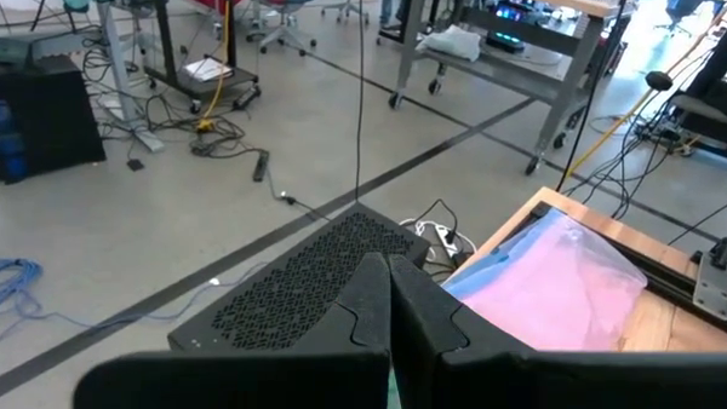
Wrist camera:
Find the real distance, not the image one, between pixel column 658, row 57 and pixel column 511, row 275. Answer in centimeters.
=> Close to 477.0cm.
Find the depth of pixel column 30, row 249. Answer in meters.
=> It's about 1.557m away.
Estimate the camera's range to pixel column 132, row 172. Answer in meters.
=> Pixel column 132, row 172 sits about 2.064m away.
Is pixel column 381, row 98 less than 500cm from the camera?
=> Yep
